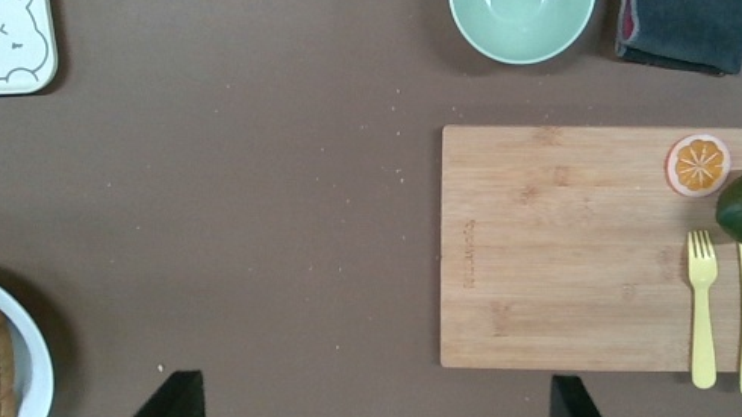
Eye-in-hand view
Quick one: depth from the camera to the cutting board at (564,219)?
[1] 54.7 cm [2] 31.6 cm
1

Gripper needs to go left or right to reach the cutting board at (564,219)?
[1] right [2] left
1

